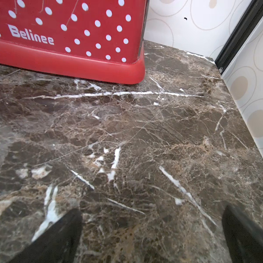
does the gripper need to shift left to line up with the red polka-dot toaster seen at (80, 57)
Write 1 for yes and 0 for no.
1

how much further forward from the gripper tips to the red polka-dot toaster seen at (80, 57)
Approx. 5.8 inches

